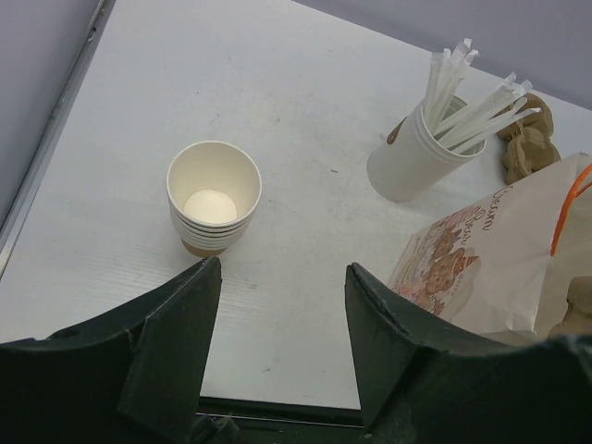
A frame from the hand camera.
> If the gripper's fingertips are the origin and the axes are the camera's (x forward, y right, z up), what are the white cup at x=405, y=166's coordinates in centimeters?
(38.1, 16.8, 10.3)
